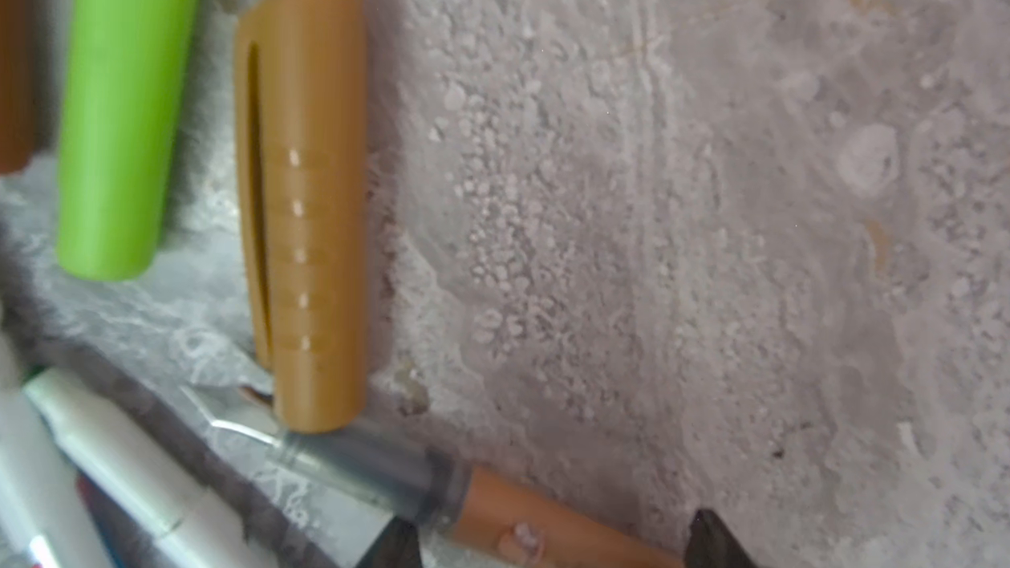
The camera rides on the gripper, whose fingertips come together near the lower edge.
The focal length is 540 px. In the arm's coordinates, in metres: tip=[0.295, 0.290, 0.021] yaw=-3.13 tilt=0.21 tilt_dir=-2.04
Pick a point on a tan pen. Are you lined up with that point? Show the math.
Tan pen: at (431, 488)
Going straight down, the gripper lands at: (549, 545)
Offset right in the image ≈ -0.021 m
Offset up in the image ≈ 0.011 m
Image right, in the arm's axes = (cos(yaw), sin(yaw)) = (cos(-3.13), sin(-3.13)) = (-1.000, -0.012)
Image up, in the arm's axes = (-sin(yaw), cos(yaw)) = (0.012, -1.000)
Move = offset right * image right + offset up * image up = -0.021 * (-1.000, -0.012) + 0.011 * (0.012, -1.000) = (0.021, -0.011) m
Target = tip + move = (0.295, 0.290) + (0.021, -0.011) = (0.316, 0.279) m
Length of the move = sqrt(0.021^2 + (-0.011)^2) = 0.024 m
Lined up (within 0.02 m)? 0.024 >= 0.02, so no
